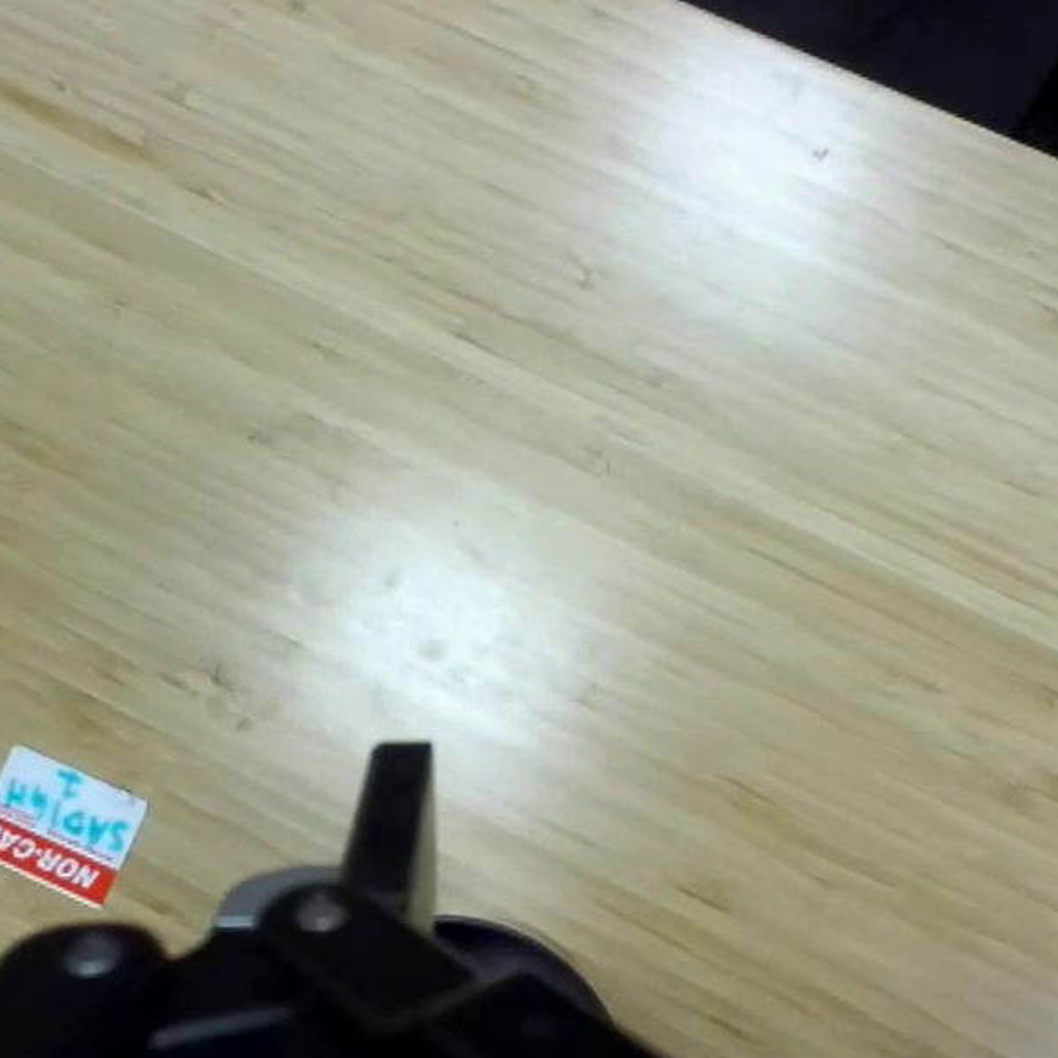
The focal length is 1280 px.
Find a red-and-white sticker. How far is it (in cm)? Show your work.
Position in the image: (55, 828)
Edges: (34, 880), (81, 773)
Size in the image = √((81 − 34)² + (880 − 773)²) = 117 px
Actual size ≈ 3.8 cm
Depth = focal length × actual size / size in the image = 1280 × 3.8 / 117 = 41.6 cm
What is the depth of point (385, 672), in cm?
41.9
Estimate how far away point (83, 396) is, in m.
0.438
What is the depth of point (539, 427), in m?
0.425
